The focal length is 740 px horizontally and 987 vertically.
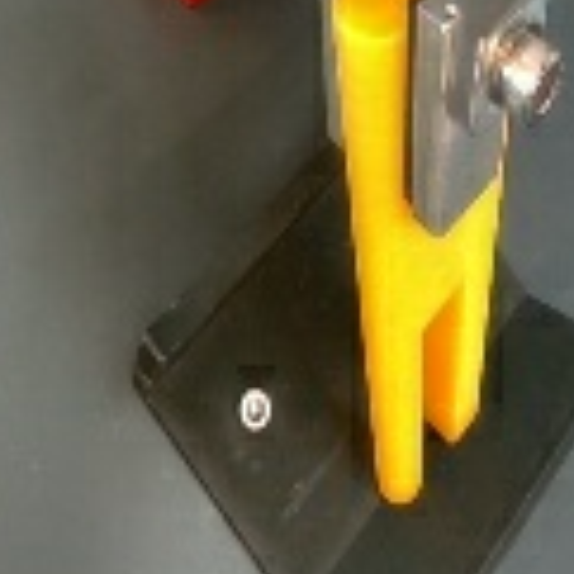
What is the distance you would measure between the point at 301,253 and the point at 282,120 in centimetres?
3.8

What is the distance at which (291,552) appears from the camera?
233 millimetres

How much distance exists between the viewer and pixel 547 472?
225mm

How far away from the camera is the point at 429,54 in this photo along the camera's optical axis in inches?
4.29

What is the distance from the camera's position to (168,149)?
0.250 m

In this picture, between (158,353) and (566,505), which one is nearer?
(158,353)

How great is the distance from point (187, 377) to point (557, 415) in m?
0.119

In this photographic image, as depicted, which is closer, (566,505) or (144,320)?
(144,320)

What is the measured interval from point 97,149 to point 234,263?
8.0 cm

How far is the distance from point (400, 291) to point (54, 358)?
0.117 m

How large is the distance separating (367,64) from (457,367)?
0.111 metres

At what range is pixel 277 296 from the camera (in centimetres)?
24.4

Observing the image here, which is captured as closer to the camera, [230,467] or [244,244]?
[244,244]

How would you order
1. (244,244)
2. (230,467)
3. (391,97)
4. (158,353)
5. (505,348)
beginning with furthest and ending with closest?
1. (505,348)
2. (230,467)
3. (244,244)
4. (158,353)
5. (391,97)

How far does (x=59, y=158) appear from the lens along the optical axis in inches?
9.50

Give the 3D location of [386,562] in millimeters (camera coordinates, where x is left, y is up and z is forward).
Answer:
(-31, -65, 230)

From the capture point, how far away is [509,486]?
22.6 cm

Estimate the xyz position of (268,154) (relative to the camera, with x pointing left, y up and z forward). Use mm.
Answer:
(6, 34, 258)

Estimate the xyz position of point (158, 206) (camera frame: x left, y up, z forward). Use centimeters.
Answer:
(4.1, 2.0, 24.7)

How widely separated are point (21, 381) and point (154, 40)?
0.093 meters

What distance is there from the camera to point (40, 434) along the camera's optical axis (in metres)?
0.229

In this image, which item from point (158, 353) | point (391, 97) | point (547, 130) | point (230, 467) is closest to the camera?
point (391, 97)

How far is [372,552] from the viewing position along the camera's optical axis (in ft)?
0.766
